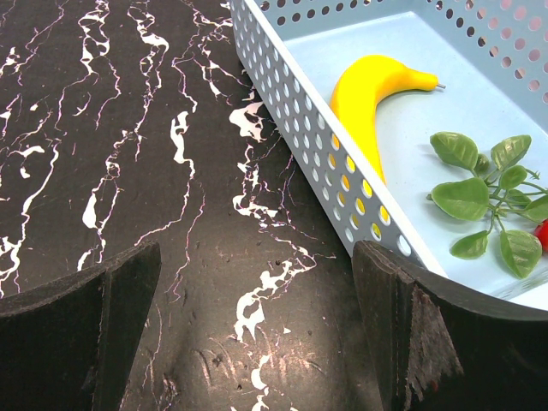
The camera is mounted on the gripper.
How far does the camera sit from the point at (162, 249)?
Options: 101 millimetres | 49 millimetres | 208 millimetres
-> 208 millimetres
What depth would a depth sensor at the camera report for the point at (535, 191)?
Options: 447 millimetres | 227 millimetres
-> 227 millimetres
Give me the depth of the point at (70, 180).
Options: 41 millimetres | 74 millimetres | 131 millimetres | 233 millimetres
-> 233 millimetres
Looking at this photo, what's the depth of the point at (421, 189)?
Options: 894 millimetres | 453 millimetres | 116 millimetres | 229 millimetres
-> 229 millimetres
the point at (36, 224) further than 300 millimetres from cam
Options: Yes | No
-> No
